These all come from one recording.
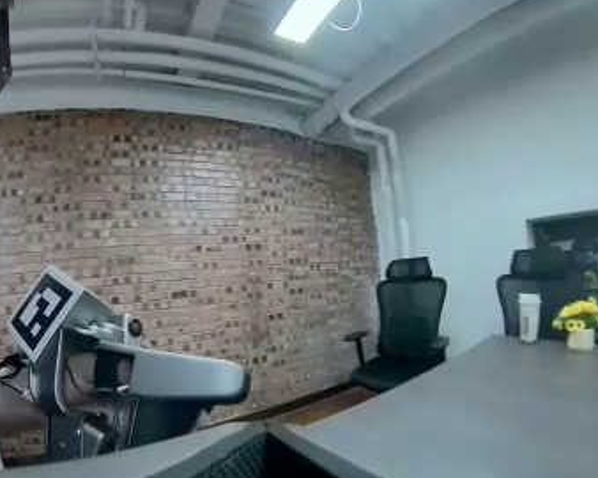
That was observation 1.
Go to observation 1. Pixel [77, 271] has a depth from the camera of one hundred twenty-three centimetres.
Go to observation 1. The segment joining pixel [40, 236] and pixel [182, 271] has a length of ninety-two centimetres.
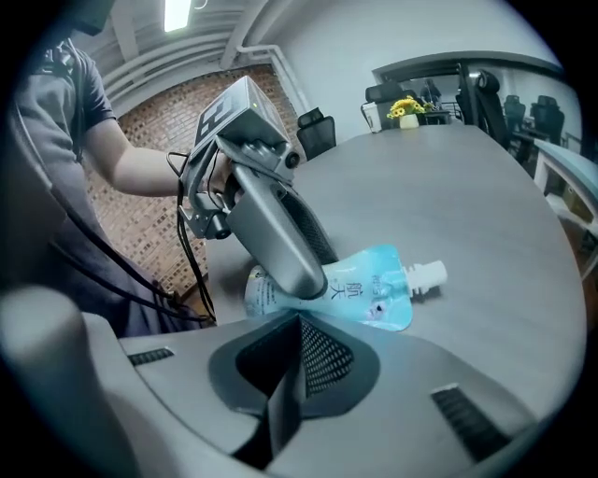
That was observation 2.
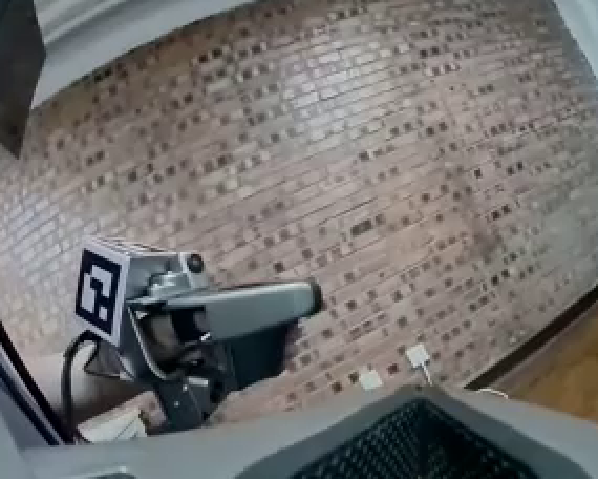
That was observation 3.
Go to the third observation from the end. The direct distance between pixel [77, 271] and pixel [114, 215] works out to forty-one centimetres.
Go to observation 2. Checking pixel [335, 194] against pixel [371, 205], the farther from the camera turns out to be pixel [335, 194].
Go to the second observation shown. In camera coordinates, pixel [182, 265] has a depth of one hundred forty-four centimetres.
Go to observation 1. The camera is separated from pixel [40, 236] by one hundred fourteen centimetres.
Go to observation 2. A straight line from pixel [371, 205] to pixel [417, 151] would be twenty-nine centimetres long.
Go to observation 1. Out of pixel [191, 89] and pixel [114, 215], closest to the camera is pixel [114, 215].
